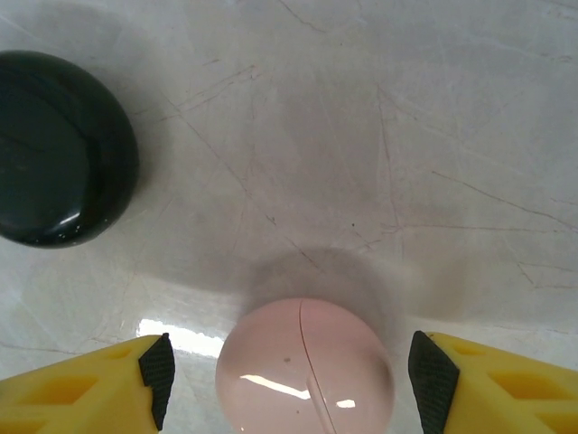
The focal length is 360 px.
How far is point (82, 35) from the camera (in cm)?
9.3
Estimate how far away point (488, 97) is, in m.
0.085
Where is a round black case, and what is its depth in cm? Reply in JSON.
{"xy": [63, 149], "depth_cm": 8.3}
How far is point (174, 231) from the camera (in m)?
0.105
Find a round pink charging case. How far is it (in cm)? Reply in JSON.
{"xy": [305, 366], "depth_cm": 8.7}
